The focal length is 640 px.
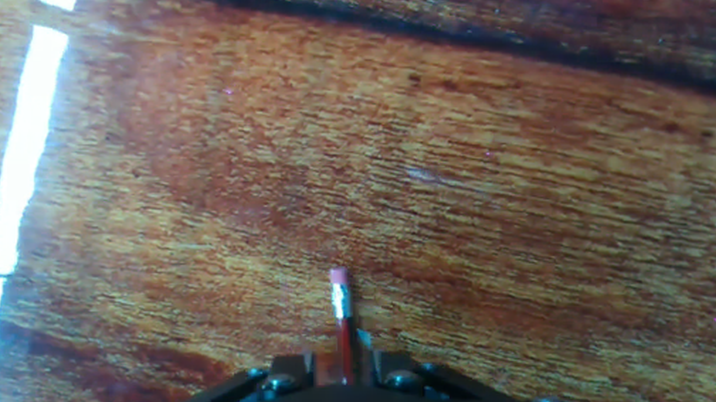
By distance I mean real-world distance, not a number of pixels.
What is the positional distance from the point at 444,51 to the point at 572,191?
0.254 feet

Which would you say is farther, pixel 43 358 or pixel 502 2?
pixel 43 358

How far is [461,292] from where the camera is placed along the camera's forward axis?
269mm

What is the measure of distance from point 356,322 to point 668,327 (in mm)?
128

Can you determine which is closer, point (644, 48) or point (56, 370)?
point (644, 48)

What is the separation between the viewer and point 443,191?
0.266 metres

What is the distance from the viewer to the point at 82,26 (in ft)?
0.879

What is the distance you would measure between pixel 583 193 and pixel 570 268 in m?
0.031

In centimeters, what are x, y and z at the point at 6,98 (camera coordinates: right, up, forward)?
(-15.0, 4.4, 27.2)

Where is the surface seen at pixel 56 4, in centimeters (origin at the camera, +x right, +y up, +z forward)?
(-12.7, 8.3, 26.8)

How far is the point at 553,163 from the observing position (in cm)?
26.2

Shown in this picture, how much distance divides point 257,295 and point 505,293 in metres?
0.105

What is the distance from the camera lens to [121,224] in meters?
0.275

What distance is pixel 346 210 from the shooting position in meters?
0.269

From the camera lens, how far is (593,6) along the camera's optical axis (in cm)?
25.6

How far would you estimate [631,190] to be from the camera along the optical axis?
262 millimetres

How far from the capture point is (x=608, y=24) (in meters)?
0.256

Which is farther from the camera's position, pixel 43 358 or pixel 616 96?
pixel 43 358

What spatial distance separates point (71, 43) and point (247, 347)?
0.490 feet

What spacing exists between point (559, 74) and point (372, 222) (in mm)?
97

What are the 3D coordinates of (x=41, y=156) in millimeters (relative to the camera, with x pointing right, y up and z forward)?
(-135, 19, 274)
